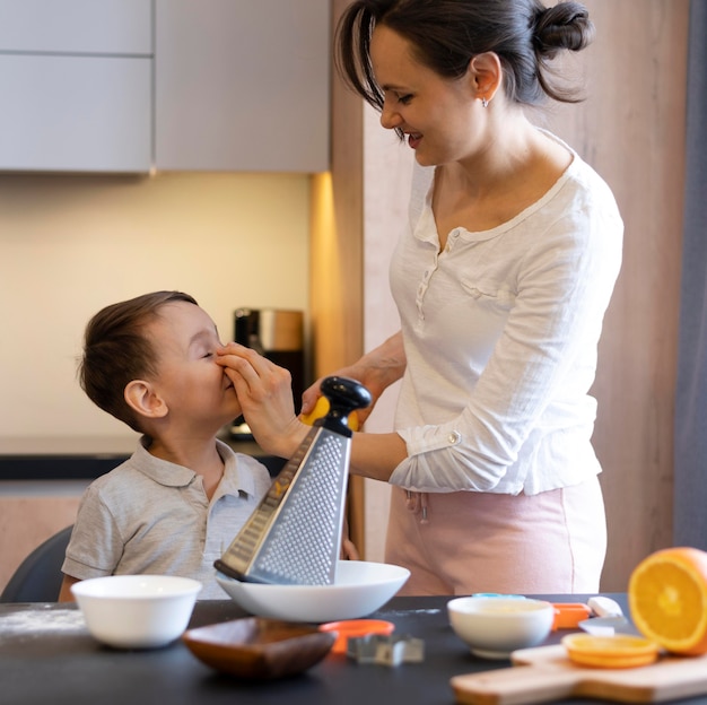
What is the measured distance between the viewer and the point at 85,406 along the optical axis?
324 centimetres

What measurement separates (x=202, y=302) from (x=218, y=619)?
2.29 meters

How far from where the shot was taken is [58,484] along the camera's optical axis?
2637 millimetres

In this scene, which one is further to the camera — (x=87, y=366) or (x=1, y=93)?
(x=1, y=93)

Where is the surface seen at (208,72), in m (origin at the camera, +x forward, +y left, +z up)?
(2.84, 0.36, 0.70)

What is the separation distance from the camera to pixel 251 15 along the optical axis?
2844mm

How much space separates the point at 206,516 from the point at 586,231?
2.00ft

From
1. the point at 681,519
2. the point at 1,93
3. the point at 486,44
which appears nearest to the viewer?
the point at 486,44

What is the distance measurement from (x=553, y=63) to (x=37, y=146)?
131 centimetres

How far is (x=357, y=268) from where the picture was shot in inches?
95.9

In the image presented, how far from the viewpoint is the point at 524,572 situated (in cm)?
143

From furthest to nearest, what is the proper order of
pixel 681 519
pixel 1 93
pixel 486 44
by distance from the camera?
pixel 1 93, pixel 681 519, pixel 486 44

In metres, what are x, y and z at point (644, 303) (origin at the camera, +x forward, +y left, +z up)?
(2.42, -0.62, 0.10)

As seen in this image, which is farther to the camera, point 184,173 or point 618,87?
point 184,173

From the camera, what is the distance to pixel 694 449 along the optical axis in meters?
2.27

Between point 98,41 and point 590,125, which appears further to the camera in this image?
point 98,41

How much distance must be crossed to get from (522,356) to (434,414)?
0.23 metres

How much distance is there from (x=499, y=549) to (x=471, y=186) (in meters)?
0.49

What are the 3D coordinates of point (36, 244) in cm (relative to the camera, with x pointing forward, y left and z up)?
(321, 90, 31)

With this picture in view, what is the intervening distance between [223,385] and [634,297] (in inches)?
46.5

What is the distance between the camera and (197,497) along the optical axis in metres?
1.50

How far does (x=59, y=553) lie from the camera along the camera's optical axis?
1.58 metres

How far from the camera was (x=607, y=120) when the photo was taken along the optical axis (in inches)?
94.9
